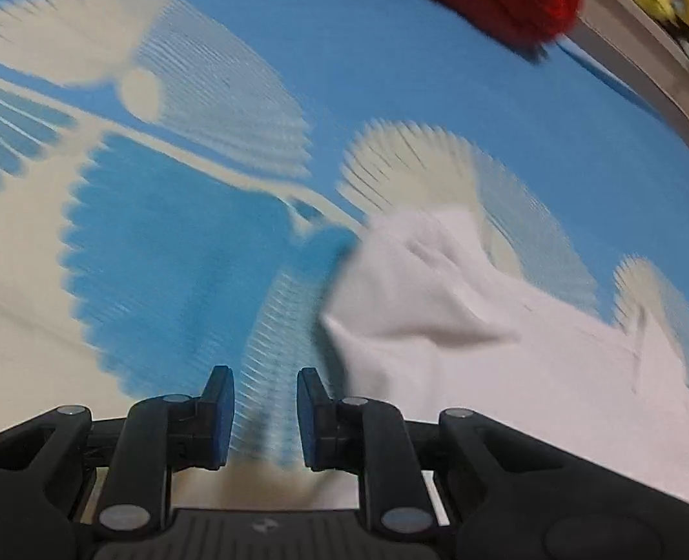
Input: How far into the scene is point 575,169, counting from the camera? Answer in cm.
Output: About 53.2 cm
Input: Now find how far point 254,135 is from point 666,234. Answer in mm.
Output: About 622 mm
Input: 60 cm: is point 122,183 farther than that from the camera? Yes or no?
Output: No
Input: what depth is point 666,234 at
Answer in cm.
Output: About 60.3 cm
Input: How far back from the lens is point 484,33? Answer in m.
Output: About 0.616 m
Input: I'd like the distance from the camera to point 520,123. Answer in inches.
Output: About 20.4 in
